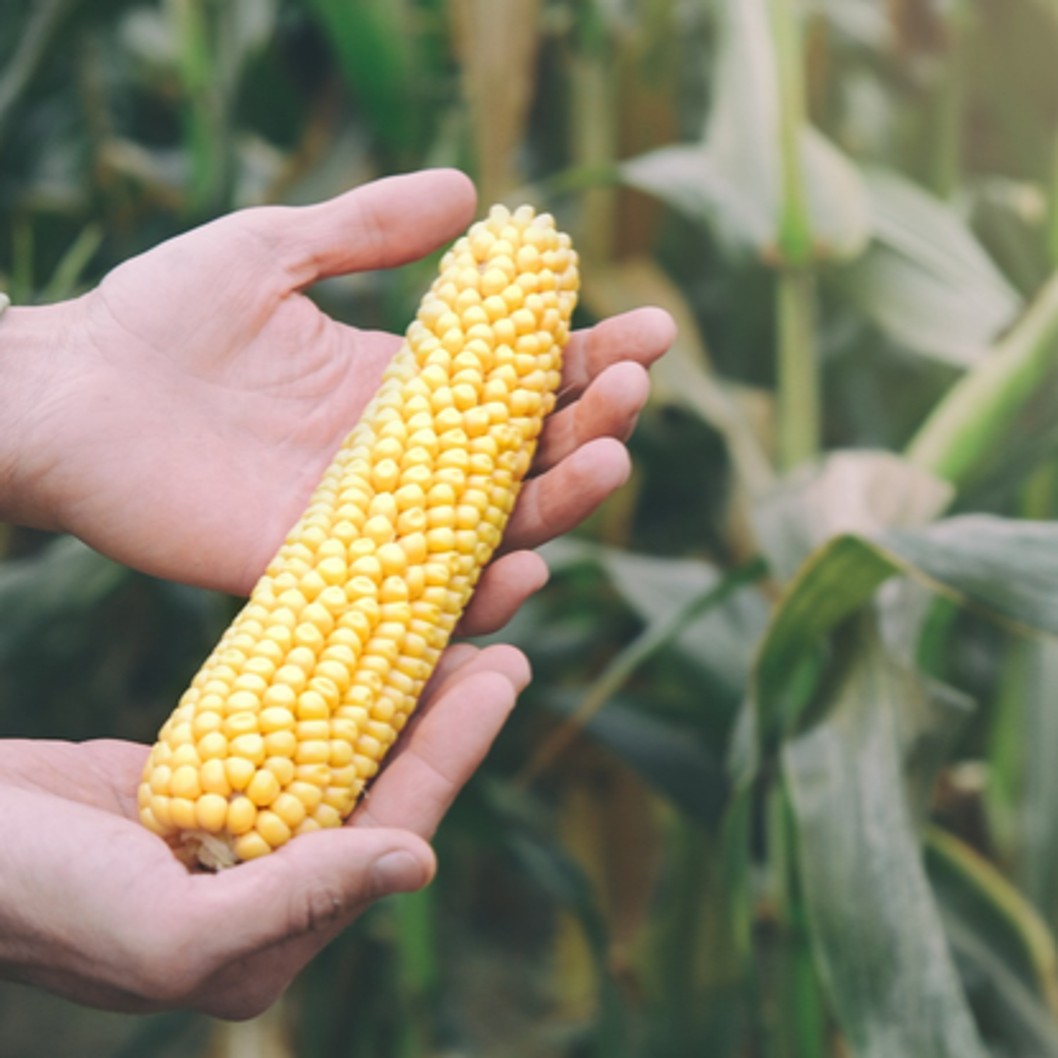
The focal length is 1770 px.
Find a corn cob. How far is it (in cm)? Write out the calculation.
Position in the image: (373, 559)
Edge pixels: (200, 865), (557, 233)
Size in pixels = sqrt((557 - 200)^2 + (865 - 233)^2) = 726 px
Actual size: about 18.5 cm
Depth = focal length * actual size / size in pixels = 1770 * 18.5 / 726 = 45.1 cm
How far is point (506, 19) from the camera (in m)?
0.614
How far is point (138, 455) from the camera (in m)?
0.493
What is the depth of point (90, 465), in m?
0.490
